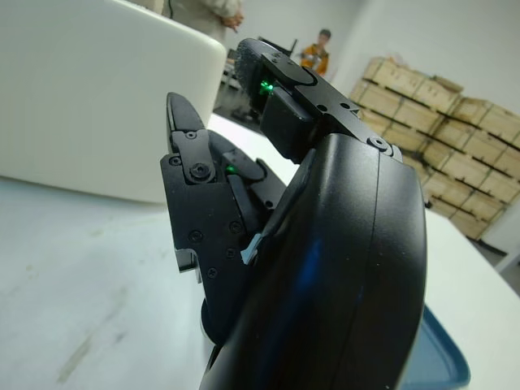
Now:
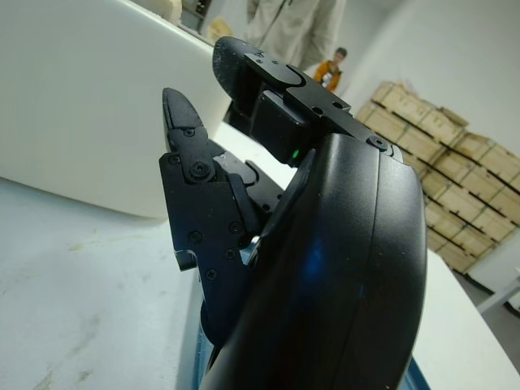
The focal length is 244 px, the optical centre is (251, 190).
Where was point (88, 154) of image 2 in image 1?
[92, 148]
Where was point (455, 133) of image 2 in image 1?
[451, 100]
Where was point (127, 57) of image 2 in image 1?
[116, 49]
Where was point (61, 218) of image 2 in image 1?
[76, 211]
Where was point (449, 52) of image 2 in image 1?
[435, 19]
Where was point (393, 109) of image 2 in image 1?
[386, 84]
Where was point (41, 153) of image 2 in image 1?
[50, 152]
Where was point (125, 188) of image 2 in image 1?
[131, 177]
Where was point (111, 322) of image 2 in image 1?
[135, 293]
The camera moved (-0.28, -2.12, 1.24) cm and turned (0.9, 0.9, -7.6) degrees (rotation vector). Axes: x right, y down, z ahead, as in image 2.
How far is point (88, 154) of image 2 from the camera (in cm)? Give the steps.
In image 1: (92, 148)
Lens distortion: small
Without the rotation = (92, 148) rotated by (-0.9, -0.9, 7.6) degrees = (94, 130)
Parallax in y = 130 − 154 = -24 px
Pixels from centre = 130 − 190 = -60 px
Depth = (focal length × move down − pixels from centre × move ahead) ÷ parallax = (244 × (-2.12) − (-60) × 1.24) ÷ (-24) = (-517.28 − (-74.4)) ÷ (-24) = -442.88 ÷ (-24) = 18.5 cm
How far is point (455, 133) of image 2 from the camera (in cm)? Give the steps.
In image 1: (451, 100)
Lens distortion: small
Without the rotation = (451, 100) rotated by (-0.9, -0.9, 7.6) degrees = (453, 132)
Parallax in x = 453 − 455 = -2 px, too small to triangulate
Depth by eye ≈ 302.6 cm
